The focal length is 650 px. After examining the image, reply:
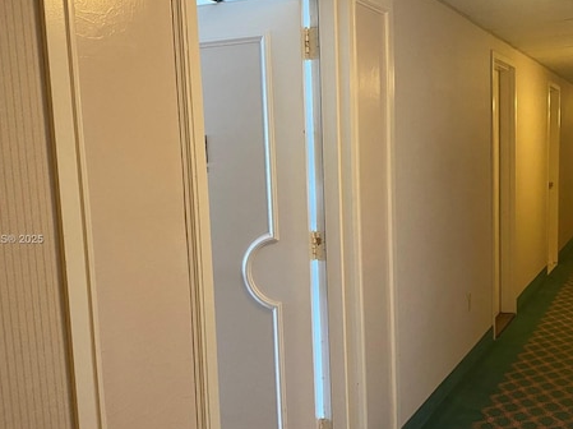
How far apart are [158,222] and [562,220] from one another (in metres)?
7.73

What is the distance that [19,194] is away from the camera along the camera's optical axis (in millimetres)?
1231

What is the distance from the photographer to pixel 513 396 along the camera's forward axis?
3.87m

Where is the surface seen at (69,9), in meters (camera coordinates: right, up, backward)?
(-0.44, 0.41, -1.33)

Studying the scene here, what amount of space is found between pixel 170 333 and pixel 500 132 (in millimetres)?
4380

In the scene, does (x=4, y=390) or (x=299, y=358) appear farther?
(x=299, y=358)

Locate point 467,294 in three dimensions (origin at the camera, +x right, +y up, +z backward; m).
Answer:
(1.20, -0.53, -4.31)

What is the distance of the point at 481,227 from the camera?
15.1ft

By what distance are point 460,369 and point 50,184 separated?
344 centimetres

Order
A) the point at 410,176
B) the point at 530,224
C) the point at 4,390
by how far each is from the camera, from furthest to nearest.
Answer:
the point at 530,224 > the point at 410,176 > the point at 4,390

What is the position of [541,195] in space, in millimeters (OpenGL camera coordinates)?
(2637, 189, -6751)

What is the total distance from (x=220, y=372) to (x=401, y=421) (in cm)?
98

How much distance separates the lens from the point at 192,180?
1.68 meters

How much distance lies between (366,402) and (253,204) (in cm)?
99

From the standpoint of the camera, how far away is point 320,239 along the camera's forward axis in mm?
2666

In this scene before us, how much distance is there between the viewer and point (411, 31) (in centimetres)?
325

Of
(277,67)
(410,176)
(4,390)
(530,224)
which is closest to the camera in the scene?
(4,390)

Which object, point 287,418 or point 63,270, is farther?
point 287,418

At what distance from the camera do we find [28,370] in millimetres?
1252

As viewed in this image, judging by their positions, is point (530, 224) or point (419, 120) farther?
point (530, 224)

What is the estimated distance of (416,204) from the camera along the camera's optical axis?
338 cm

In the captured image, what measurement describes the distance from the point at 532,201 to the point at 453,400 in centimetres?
306

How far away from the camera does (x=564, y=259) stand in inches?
327
